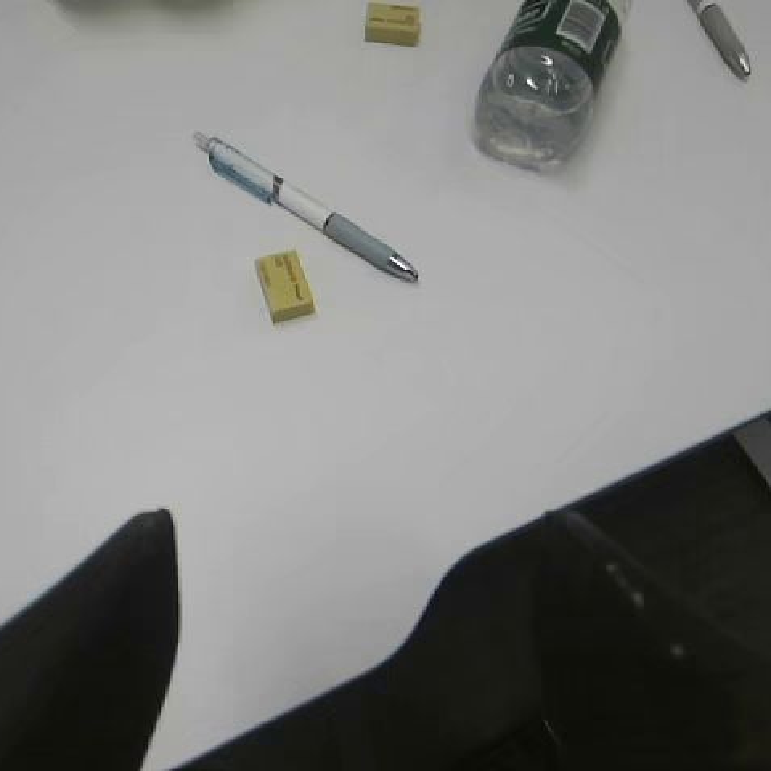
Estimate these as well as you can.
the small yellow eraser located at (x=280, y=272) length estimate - 3 cm.
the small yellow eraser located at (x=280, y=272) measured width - 2 cm.
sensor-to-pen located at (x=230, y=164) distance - 42 cm.
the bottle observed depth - 40 cm.
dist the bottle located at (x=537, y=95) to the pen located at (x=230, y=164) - 16 cm.
